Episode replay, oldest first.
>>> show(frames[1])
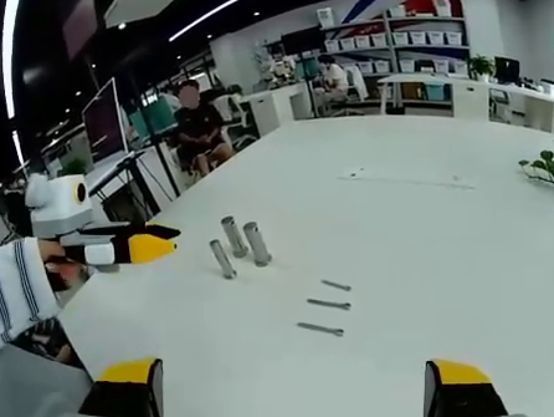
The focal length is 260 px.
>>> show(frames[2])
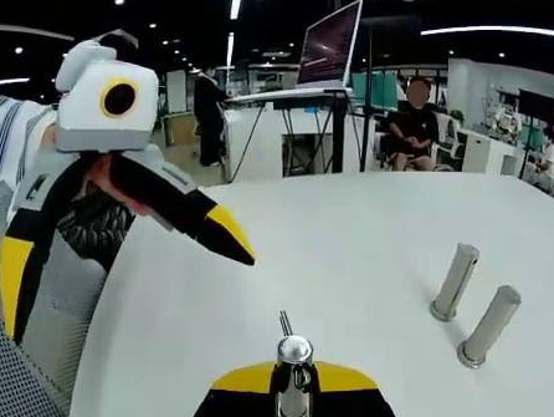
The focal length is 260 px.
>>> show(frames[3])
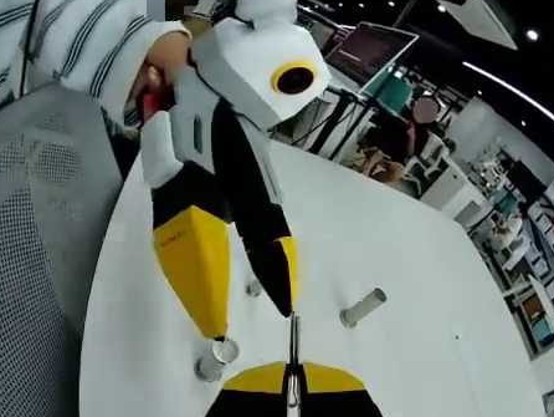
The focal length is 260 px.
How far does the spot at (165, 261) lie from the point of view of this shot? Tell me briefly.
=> The camera sees the spot at (165, 261) at a depth of 0.100m.
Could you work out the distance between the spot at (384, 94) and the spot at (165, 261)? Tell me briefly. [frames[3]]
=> The estimated distance from the spot at (165, 261) to the spot at (384, 94) is 1.951m.
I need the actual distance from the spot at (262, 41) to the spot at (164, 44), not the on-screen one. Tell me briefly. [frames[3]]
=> The distance of the spot at (262, 41) from the spot at (164, 44) is about 0.070m.
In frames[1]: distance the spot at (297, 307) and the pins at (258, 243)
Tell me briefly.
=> The real-world distance between the spot at (297, 307) and the pins at (258, 243) is approximately 0.109m.
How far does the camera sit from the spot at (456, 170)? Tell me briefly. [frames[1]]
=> The range from the camera to the spot at (456, 170) is 0.469m.
